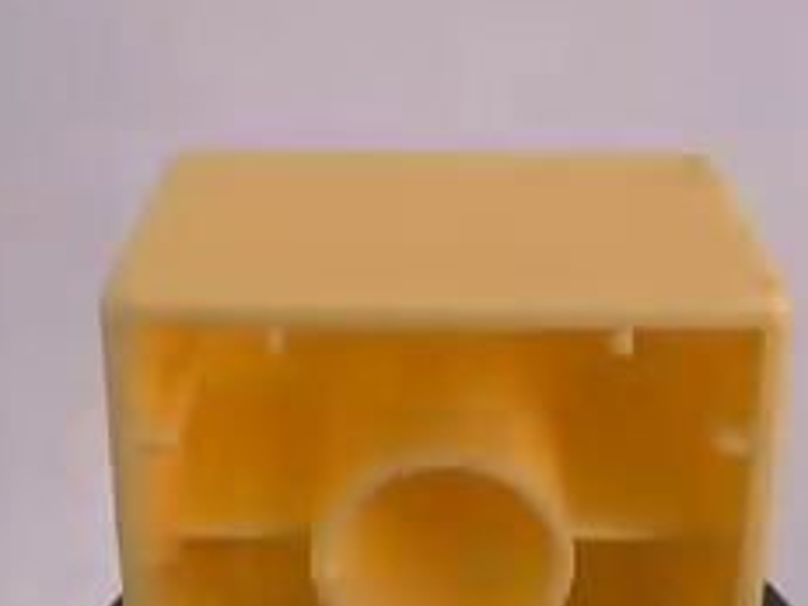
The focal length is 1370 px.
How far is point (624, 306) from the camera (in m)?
0.062
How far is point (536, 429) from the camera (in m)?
0.067
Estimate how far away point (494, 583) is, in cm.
6.9
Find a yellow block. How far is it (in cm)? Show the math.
Pixel: (445, 243)
Edge pixels: (120, 560), (767, 560)
Span in pixels = 767 - 120 = 647 px
True span ≈ 3.2 cm
Distance from the camera = focal length · true span / span in pixels = 1370 · 3.2 / 647 = 6.8 cm
